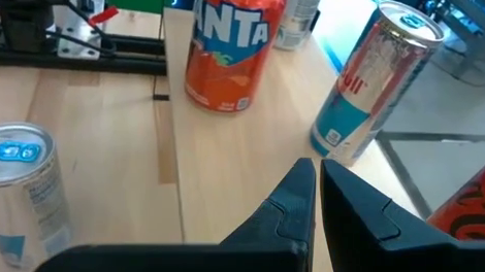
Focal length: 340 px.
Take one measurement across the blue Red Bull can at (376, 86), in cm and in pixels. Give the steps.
True size ≈ 4.7 cm
Endpoints: (344, 67), (398, 99)
Apparent size = √((398 − 344)² + (99 − 67)²) = 63 px
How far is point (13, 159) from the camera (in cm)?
22.2
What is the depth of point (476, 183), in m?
0.18
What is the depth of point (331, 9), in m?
3.25
